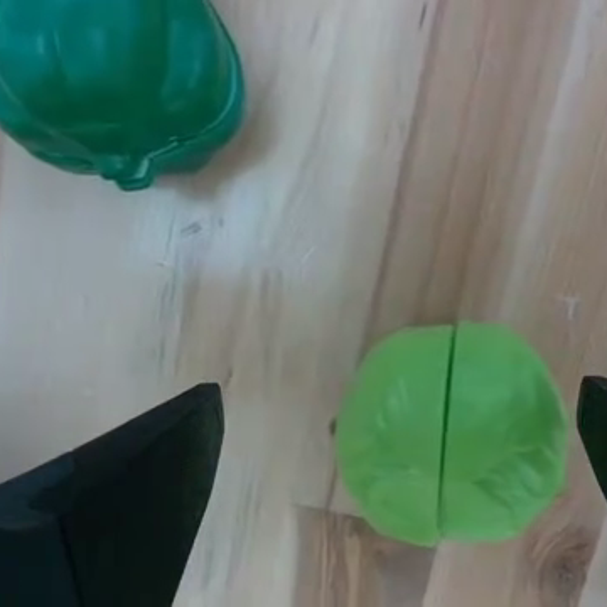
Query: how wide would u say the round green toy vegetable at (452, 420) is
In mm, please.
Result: 49 millimeters
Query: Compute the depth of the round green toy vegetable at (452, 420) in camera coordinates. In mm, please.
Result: 107 millimeters
